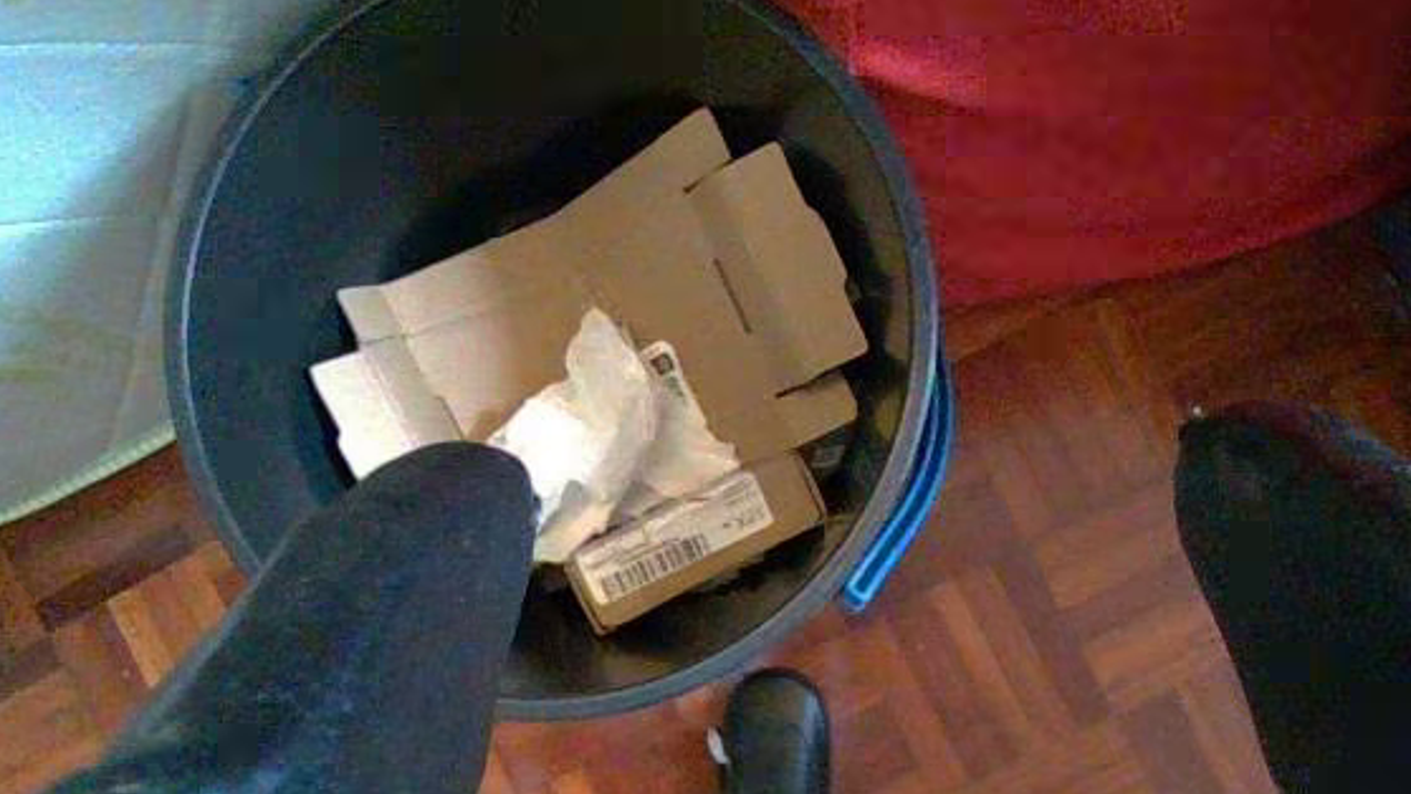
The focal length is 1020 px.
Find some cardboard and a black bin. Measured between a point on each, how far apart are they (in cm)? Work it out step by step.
Cardboard: at (764, 504), depth ≈ 48.3 cm
Black bin: at (471, 92), depth ≈ 43.3 cm
Offset in the image plane ≈ 21.4 cm
Depth offset = 48.3 - 43.3 = 5.0 cm
Distance = √(offset in the image plane² + depth offset²) = √(21.4² + 5.0²) = 22.0 cm
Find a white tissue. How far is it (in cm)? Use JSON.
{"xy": [613, 441], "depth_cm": 48.2}
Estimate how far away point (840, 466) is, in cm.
49.2
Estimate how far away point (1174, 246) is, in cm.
53.5
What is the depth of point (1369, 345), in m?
0.623
